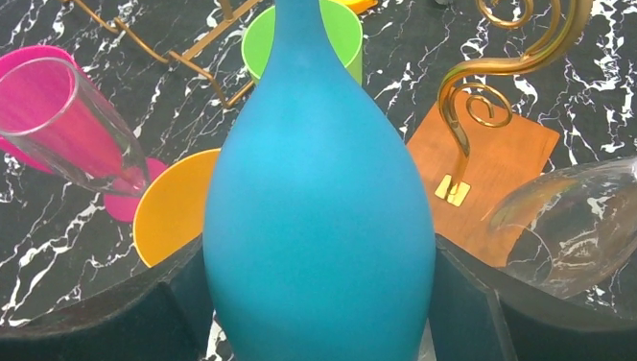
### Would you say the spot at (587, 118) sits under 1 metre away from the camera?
Yes

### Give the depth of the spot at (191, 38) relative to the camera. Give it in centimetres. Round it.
About 54 centimetres

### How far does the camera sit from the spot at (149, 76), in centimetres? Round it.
About 52 centimetres

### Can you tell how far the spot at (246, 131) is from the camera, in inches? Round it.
About 4 inches

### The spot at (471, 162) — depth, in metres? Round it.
About 0.39 metres

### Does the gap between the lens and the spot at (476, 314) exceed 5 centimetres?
Yes

